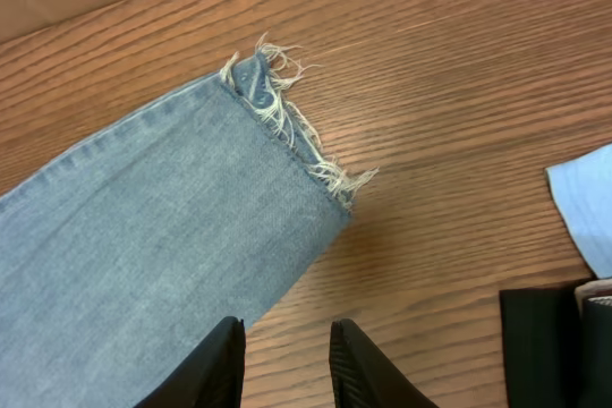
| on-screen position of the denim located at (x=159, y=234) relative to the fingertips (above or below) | above |
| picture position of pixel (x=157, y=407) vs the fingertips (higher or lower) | lower |
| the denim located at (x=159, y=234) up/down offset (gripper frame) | 6.1 centimeters down |
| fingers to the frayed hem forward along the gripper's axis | 18.2 centimeters |
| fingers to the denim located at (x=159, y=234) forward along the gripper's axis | 16.2 centimeters |
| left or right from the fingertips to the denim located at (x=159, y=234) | left |
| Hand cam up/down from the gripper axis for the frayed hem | up |
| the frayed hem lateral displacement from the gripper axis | 0.5 centimeters left |
